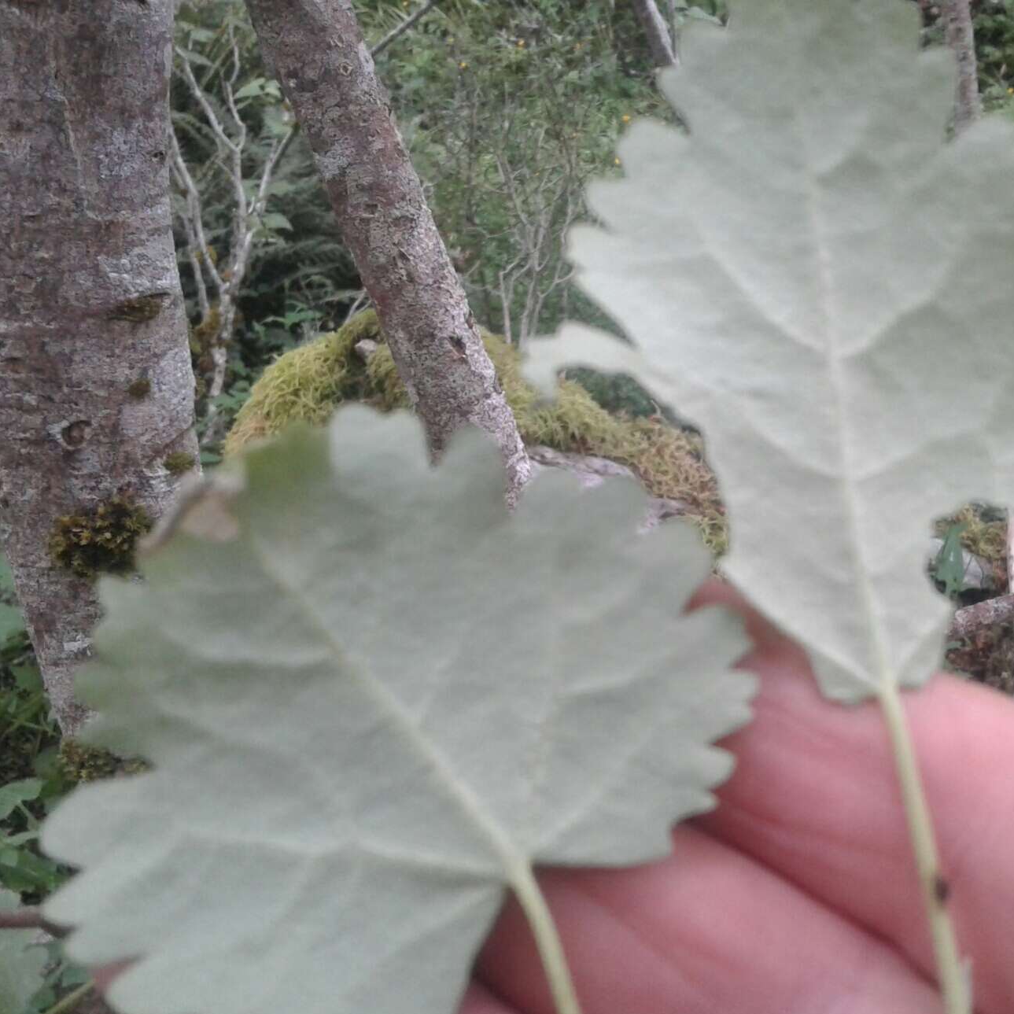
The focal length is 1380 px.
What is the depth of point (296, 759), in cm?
13.3
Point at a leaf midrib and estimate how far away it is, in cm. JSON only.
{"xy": [397, 719], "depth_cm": 13.4}
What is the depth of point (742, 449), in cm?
13.9
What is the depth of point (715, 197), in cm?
13.8
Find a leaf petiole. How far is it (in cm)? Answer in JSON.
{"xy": [932, 906], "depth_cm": 13.5}
